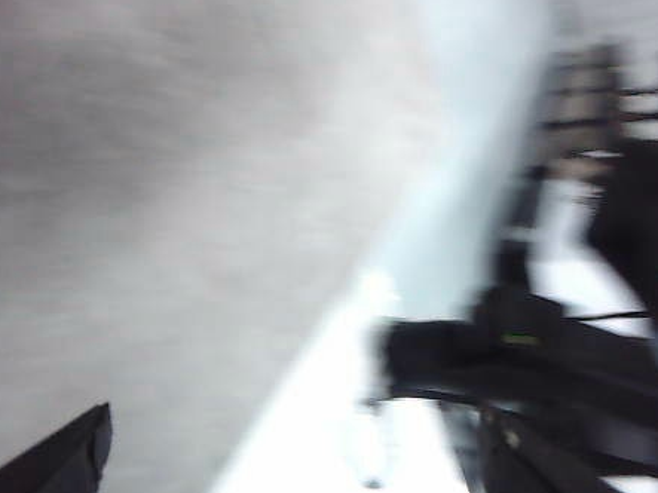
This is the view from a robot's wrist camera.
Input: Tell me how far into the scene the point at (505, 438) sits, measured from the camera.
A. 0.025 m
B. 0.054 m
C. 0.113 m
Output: C
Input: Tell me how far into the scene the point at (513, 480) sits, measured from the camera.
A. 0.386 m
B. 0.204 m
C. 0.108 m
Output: C
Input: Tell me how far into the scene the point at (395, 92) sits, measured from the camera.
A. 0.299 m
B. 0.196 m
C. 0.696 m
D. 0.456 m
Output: C
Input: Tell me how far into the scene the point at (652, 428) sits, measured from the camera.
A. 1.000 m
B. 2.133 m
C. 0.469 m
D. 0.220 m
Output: C
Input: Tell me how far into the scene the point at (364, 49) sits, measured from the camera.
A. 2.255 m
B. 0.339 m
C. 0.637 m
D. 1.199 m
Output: C
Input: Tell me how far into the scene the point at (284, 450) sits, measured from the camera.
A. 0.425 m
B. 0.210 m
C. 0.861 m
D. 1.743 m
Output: A
